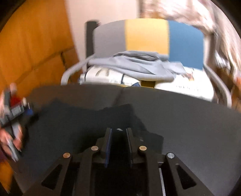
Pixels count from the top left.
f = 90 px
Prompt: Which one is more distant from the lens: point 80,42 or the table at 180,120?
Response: Point 80,42 is farther.

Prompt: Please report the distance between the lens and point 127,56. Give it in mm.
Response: About 601 millimetres from the camera.

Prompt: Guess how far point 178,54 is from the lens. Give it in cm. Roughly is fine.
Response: I'd say 55 centimetres.

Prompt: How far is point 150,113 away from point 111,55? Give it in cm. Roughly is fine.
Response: About 62 centimetres.

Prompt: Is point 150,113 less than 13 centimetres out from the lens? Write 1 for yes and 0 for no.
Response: 0

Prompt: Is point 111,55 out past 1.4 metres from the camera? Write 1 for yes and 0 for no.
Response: 0

